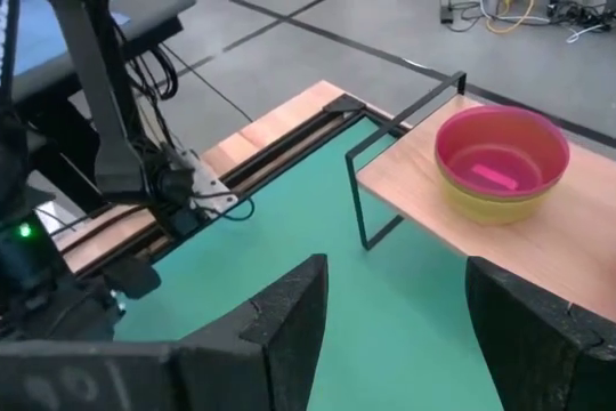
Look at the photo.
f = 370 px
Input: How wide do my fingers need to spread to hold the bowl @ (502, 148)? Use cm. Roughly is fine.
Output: 12 cm
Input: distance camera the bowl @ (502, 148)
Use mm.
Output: 390 mm
